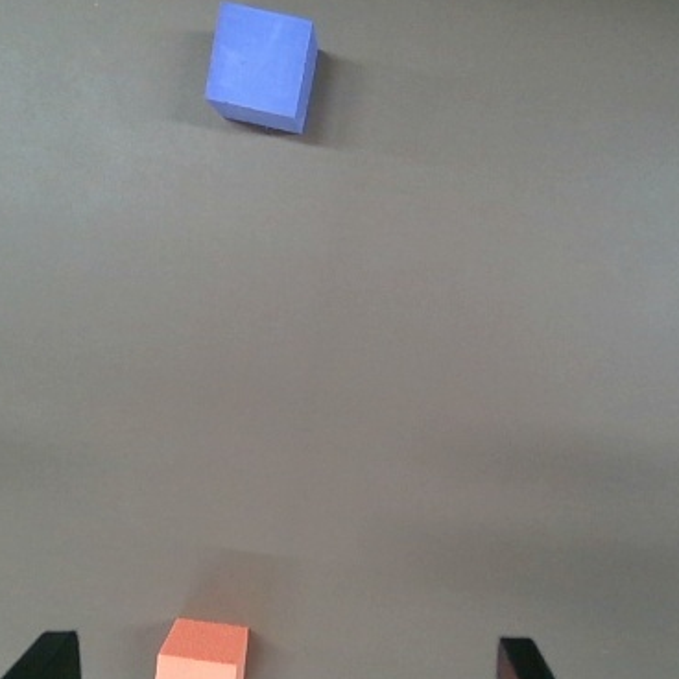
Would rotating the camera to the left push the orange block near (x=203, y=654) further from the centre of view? No.
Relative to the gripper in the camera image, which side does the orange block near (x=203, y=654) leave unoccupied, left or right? Right.
